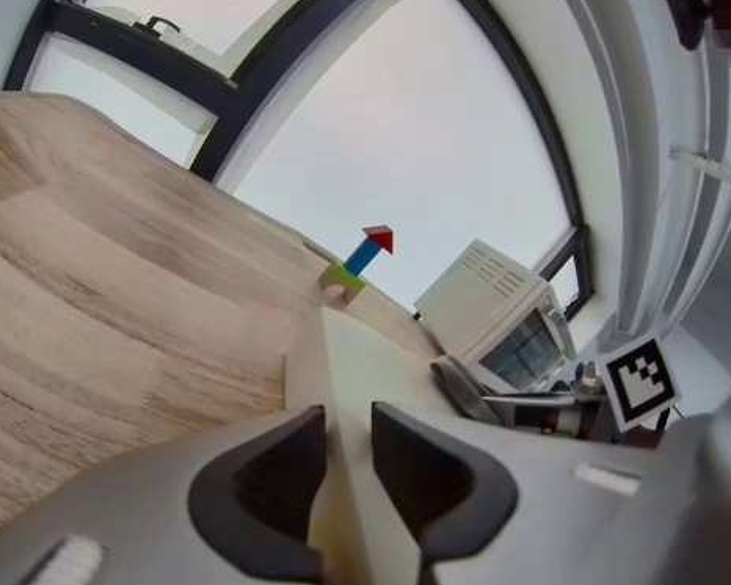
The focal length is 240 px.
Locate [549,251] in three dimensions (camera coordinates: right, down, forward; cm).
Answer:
(118.1, -25.7, 130.8)

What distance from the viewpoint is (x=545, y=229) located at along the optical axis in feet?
3.939

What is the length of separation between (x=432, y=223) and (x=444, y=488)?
0.991 m

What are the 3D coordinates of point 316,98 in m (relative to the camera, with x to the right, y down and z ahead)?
(-0.142, -0.608, 0.598)

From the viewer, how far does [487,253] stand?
0.545 m

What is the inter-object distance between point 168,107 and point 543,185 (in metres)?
1.610

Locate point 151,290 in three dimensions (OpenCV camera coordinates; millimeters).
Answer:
(-155, -1, 132)

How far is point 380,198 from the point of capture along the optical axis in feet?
2.739

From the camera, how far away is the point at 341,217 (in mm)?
832

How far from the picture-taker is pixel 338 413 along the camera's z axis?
11.7cm

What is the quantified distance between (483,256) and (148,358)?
62.3cm

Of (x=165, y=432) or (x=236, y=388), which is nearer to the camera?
(x=165, y=432)

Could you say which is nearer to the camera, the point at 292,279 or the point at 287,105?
the point at 292,279

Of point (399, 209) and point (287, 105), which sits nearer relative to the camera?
point (287, 105)

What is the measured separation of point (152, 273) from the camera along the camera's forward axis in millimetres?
142

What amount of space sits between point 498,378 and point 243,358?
0.582 metres

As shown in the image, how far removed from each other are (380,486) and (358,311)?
1.003 ft

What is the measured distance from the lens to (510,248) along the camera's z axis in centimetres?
118.4

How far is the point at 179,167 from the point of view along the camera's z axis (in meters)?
0.314

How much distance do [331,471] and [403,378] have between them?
0.085 metres

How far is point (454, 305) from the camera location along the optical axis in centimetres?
55.3

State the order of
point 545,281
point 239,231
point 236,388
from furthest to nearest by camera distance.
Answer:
point 545,281, point 239,231, point 236,388

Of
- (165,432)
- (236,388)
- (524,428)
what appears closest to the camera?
(165,432)
